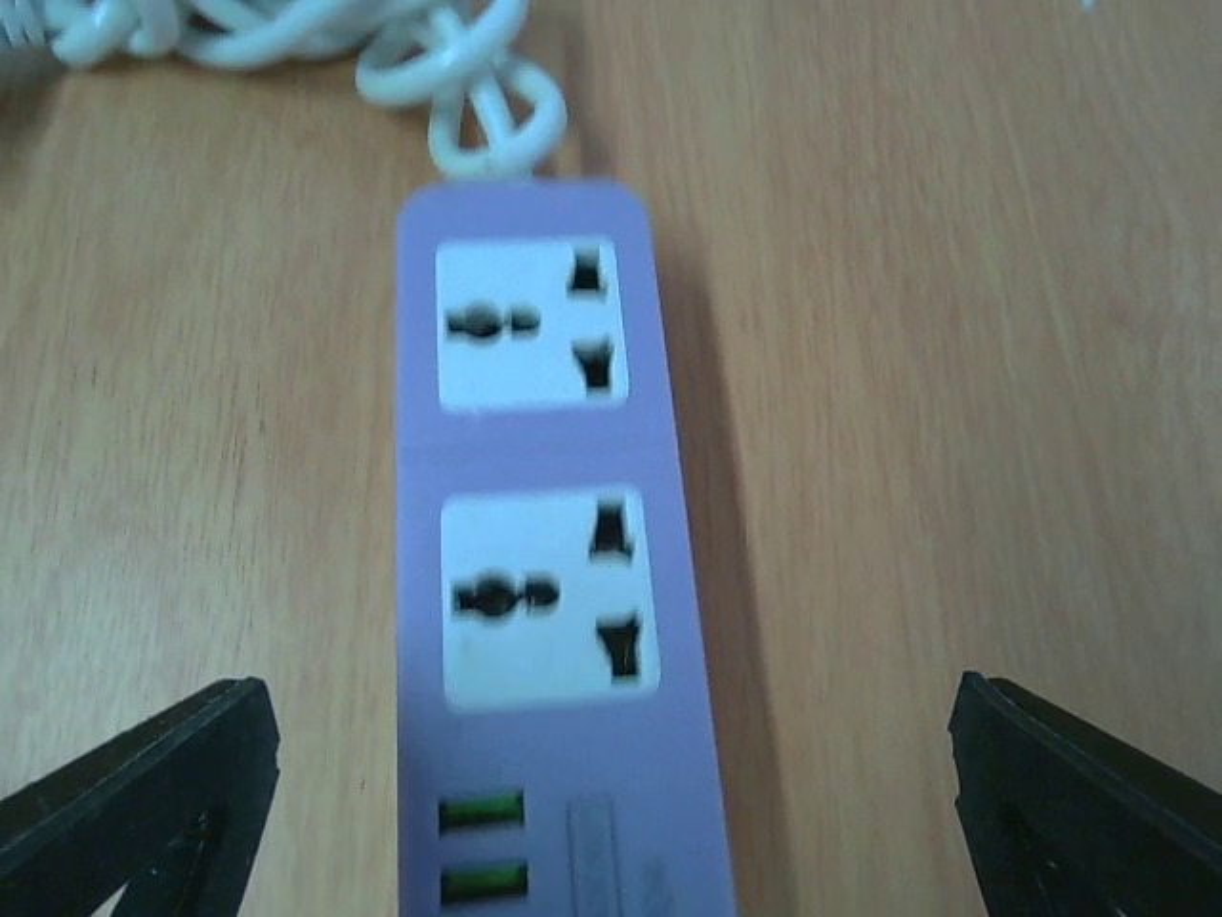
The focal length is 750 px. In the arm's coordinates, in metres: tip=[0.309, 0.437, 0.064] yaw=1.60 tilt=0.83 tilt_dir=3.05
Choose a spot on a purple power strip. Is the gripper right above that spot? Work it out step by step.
Purple power strip: pixel (562, 784)
Where the gripper would land: (593, 723)
Gap right in the image ≈ -0.004 m
Gap up in the image ≈ -0.009 m
Image right, in the arm's axes = (cos(yaw), sin(yaw)) = (cos(1.60), sin(1.60)) = (-0.029, 1.000)
Image up, in the arm's axes = (-sin(yaw), cos(yaw)) = (-1.000, -0.029)
Move = gap right × image right + gap up × image up = -0.004 × (-0.029, 1.000) + (-0.009) × (-1.000, -0.029) = (0.009, -0.004) m
New position = tip + move = (0.309, 0.437) + (0.009, -0.004) = (0.318, 0.433) m
Length of the move = √(0.009² + (-0.004)²) = 0.010 m
Lined up (within 0.02 m)? 0.010 < 0.02, so yes
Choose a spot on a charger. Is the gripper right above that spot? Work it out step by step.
Charger: pixel (434, 52)
Where the gripper would land: (593, 723)
Gap right in the image ≈ -0.038 m
Gap up in the image ≈ 0.148 m
Image right, in the arm's axes = (cos(yaw), sin(yaw)) = (cos(1.60), sin(1.60)) = (-0.029, 1.000)
Image up, in the arm's axes = (-sin(yaw), cos(yaw)) = (-1.000, -0.029)
Move = gap right × image right + gap up × image up = -0.038 × (-0.029, 1.000) + 0.148 × (-1.000, -0.029) = (-0.147, -0.042) m
New position = tip + move = (0.309, 0.437) + (-0.147, -0.042) = (0.162, 0.395) m
Length of the move = √((-0.147)² + (-0.042)²) = 0.153 m
Lined up (within 0.02 m)? 0.153 ≥ 0.02, so no
